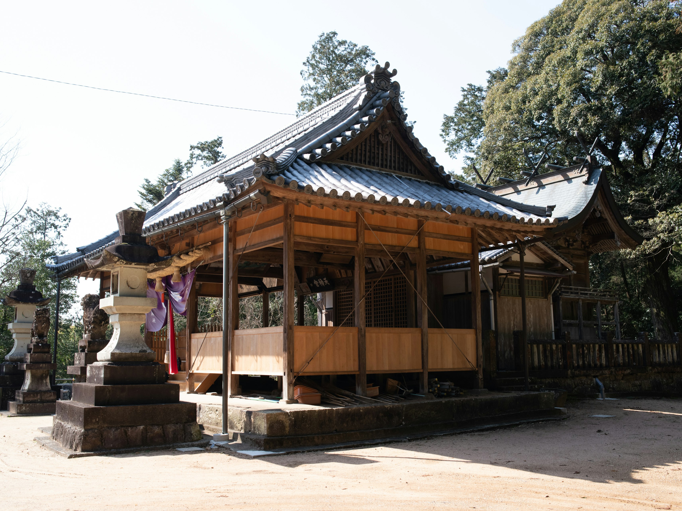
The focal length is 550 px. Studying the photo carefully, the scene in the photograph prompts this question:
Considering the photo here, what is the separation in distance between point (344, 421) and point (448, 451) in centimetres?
163

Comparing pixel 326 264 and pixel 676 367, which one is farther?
pixel 676 367

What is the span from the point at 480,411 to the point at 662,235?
13.4 meters

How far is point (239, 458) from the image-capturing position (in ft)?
23.9

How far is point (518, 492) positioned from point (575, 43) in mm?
23608

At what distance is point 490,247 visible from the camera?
41.9 ft

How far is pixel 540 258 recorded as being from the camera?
16.0 metres

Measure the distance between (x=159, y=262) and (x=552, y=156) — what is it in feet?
75.5

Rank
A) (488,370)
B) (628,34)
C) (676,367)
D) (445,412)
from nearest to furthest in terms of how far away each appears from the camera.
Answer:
1. (445,412)
2. (488,370)
3. (676,367)
4. (628,34)

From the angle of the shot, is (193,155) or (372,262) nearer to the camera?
(372,262)

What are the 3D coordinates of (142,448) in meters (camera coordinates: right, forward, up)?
(-2.72, 7.57, -2.64)

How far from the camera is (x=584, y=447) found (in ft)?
27.8

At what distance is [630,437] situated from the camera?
9.40m

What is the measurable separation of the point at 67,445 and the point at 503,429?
289 inches

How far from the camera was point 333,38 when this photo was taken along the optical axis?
32.7 m

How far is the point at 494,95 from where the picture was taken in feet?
97.3

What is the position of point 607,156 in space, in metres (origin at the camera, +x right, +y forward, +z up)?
(12.03, 25.30, 4.49)

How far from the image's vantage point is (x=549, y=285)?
648 inches

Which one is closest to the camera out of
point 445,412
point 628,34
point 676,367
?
point 445,412

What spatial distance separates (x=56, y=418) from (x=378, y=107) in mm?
7931

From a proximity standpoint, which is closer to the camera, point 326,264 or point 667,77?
point 326,264

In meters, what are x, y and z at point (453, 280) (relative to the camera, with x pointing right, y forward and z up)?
(3.06, 15.18, -0.68)

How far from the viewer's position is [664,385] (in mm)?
17847
